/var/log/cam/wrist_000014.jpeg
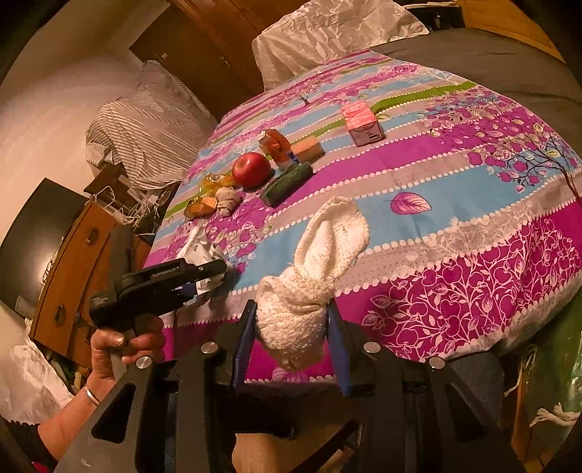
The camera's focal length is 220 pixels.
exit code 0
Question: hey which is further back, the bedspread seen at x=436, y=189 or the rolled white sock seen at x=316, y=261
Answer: The bedspread lies farther out.

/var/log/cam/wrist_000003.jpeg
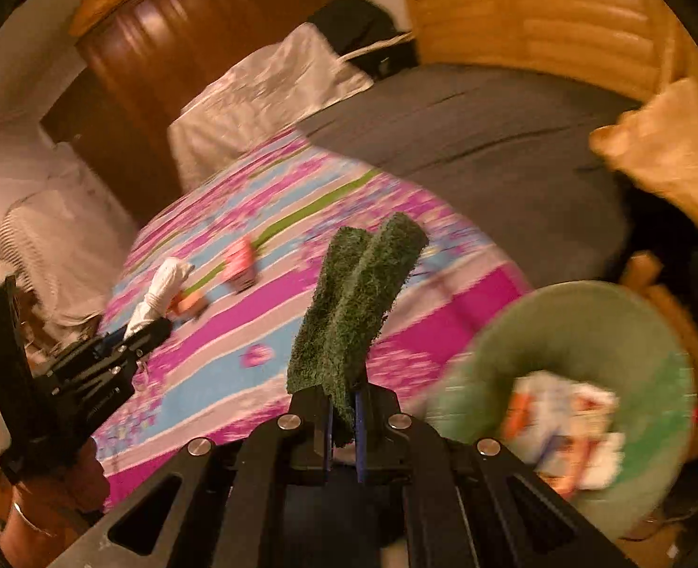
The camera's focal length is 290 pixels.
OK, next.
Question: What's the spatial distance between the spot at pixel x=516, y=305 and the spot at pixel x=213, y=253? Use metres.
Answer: ~0.68 meters

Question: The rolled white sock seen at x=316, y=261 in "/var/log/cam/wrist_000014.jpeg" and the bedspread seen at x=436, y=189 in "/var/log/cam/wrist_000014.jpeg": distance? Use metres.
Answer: It comes to 0.20 meters.

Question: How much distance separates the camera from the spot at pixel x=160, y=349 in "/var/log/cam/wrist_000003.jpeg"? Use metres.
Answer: Its depth is about 0.50 meters.

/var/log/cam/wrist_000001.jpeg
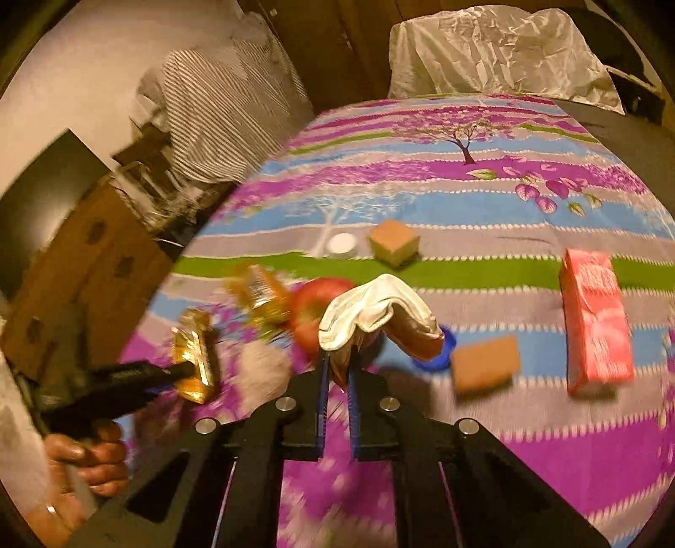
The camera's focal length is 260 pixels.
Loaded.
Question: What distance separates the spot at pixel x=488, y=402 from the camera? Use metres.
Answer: Looks like 0.16 meters.

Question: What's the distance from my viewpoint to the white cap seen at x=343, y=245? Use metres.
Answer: About 0.32 meters from the camera.

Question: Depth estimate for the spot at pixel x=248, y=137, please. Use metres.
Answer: 1.23 meters or so.

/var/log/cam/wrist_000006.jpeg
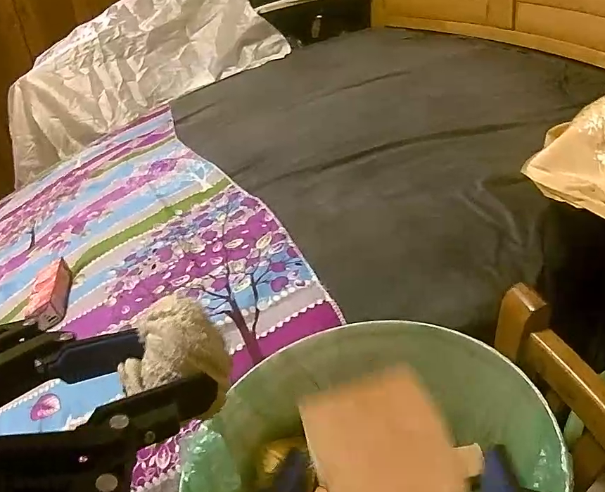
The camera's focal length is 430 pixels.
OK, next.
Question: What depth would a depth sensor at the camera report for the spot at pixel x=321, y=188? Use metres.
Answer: Roughly 0.62 meters from the viewpoint.

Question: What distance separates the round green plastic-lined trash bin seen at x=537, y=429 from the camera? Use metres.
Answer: 0.22 meters from the camera.

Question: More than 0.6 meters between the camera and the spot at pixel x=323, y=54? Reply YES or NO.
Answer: YES.

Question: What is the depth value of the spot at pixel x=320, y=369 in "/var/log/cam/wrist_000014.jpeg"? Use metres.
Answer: I'd estimate 0.18 meters.

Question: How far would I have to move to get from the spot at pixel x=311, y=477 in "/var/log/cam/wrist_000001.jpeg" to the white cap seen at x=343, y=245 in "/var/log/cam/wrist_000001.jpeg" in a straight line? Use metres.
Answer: That's roughly 0.26 meters.

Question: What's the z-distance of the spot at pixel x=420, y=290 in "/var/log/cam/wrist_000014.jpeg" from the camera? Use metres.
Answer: Roughly 0.17 meters.

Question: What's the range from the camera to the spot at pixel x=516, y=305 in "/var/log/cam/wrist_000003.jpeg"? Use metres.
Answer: Roughly 0.24 meters from the viewpoint.

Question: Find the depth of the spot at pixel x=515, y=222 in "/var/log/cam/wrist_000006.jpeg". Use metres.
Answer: That's 0.45 meters.

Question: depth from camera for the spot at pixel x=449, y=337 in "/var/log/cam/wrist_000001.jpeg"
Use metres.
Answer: Roughly 0.20 meters.

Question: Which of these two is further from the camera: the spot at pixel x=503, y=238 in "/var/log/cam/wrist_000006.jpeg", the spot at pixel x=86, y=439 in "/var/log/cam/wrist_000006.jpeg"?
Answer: It would be the spot at pixel x=503, y=238 in "/var/log/cam/wrist_000006.jpeg".

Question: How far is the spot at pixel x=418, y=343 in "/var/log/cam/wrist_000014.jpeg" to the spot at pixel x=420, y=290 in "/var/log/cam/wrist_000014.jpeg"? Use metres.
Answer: 0.05 meters

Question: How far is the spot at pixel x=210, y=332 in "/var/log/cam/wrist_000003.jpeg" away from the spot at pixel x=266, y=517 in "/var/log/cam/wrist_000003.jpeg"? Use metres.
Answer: Straight line: 0.48 meters.

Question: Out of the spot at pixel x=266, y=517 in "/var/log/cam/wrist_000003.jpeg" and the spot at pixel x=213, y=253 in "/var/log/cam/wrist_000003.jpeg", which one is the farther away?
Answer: The spot at pixel x=213, y=253 in "/var/log/cam/wrist_000003.jpeg" is farther.

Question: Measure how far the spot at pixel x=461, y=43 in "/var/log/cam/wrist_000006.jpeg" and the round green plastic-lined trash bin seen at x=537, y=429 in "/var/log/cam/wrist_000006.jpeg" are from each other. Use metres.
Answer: About 1.30 meters, straight-line.

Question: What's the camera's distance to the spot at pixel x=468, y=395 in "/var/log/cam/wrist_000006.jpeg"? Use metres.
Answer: It's 0.29 meters away.

